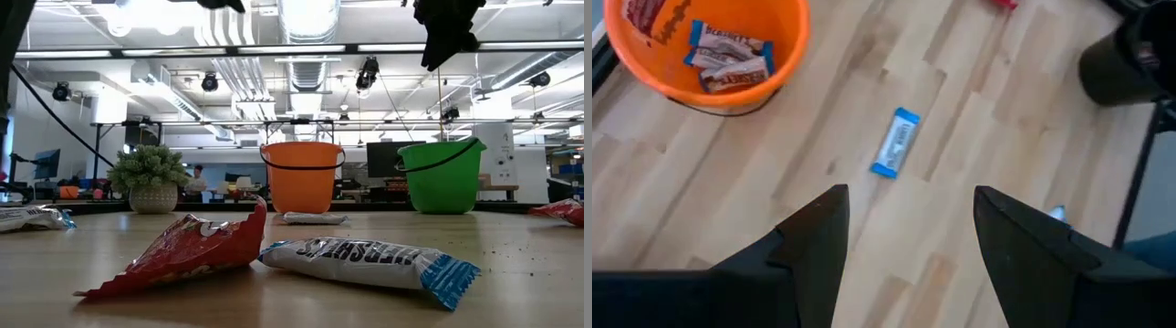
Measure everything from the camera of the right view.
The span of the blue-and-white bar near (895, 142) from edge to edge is 0.037 m.
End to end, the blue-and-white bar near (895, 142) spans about 0.098 m.
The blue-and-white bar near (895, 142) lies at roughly 0.458 m from the camera.
